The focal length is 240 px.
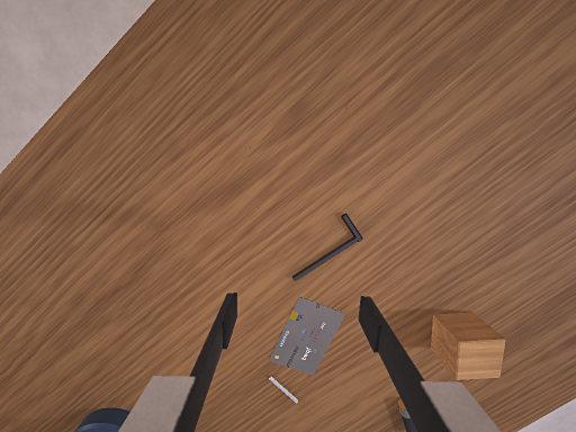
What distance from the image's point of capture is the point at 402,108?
0.709 feet

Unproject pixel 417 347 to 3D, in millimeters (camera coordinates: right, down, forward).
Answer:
(144, 145, 271)

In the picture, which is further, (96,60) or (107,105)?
(96,60)

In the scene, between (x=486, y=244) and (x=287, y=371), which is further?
(x=287, y=371)

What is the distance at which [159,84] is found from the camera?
0.211 meters

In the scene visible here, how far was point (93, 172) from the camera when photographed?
22.8 cm

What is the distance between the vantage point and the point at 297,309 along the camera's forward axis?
25.9 centimetres

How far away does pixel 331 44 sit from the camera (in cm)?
20.5

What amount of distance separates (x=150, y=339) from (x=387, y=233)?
0.277 meters

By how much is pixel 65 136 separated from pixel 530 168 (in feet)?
1.401

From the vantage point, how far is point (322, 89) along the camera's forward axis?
212 mm

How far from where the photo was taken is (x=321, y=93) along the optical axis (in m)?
0.213

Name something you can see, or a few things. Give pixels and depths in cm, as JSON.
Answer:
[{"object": "battery", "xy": [405, 417], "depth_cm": 27.7}, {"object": "block", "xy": [467, 345], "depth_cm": 22.1}, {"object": "hex key", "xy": [335, 250], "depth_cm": 24.0}, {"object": "card", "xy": [306, 335], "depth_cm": 26.7}]

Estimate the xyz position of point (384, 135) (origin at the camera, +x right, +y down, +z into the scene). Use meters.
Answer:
(0.087, -0.073, 0.221)

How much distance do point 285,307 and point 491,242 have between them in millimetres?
218

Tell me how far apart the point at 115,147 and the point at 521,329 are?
0.453m

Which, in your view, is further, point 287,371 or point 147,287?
point 287,371

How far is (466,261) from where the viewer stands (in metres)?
0.248
